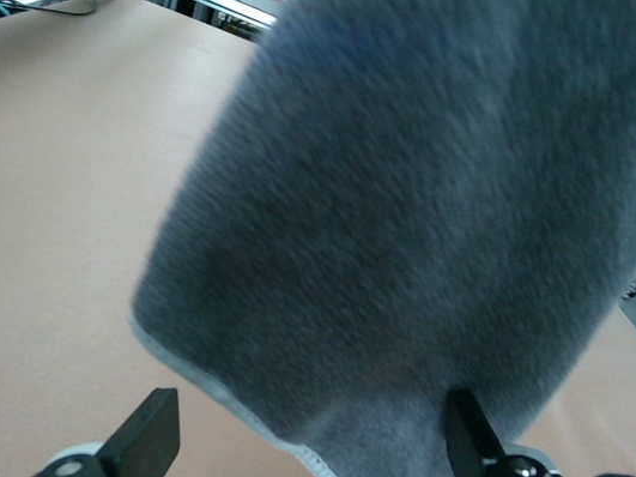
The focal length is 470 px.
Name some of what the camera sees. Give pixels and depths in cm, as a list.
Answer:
- towel (436,171): 11.3 cm

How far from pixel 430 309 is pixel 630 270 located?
5.4 centimetres

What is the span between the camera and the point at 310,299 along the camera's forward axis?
0.133 meters

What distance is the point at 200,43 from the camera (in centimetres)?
107.3

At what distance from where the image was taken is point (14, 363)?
1.164 feet

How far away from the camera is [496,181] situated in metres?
0.115

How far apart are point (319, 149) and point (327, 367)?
2.70 inches

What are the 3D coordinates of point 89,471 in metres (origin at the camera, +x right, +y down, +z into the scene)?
(-0.051, 0.052, 0.108)

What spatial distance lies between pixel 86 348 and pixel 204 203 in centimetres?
32.1

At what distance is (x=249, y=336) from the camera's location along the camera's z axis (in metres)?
0.140

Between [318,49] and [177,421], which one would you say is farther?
[177,421]

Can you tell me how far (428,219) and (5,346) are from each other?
36.8 cm

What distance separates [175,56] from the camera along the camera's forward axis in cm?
96.0

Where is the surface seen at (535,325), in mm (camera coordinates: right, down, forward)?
(62, 25, 130)

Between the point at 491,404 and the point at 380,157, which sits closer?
the point at 380,157

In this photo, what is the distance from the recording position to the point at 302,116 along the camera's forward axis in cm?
11.0

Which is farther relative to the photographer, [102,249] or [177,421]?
[102,249]

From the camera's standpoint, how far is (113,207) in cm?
53.9
